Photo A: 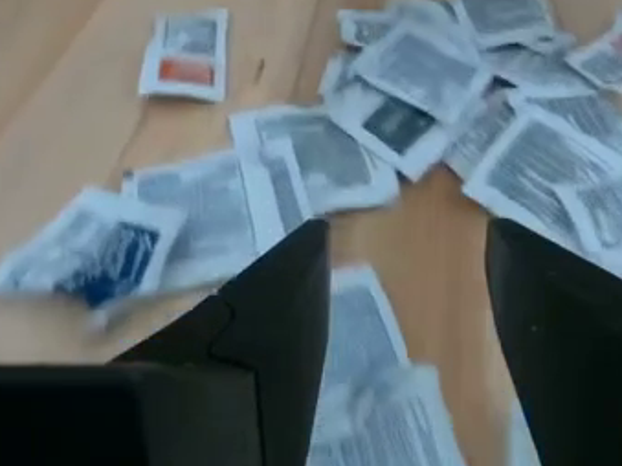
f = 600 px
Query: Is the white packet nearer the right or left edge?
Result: Left
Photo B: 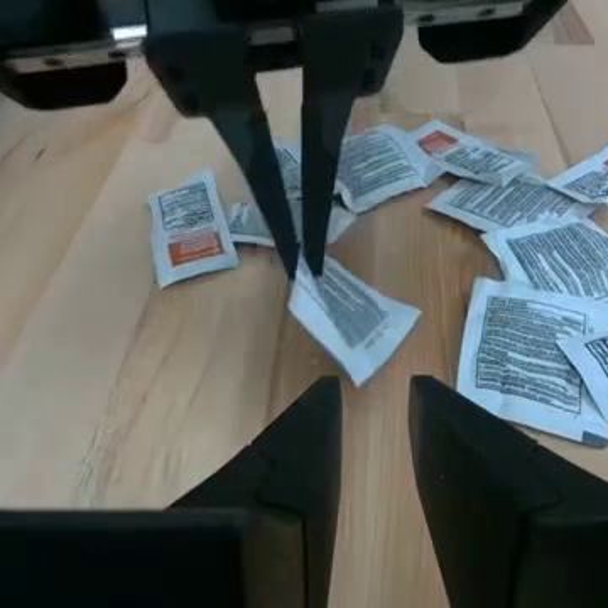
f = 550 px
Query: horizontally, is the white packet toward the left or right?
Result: Right
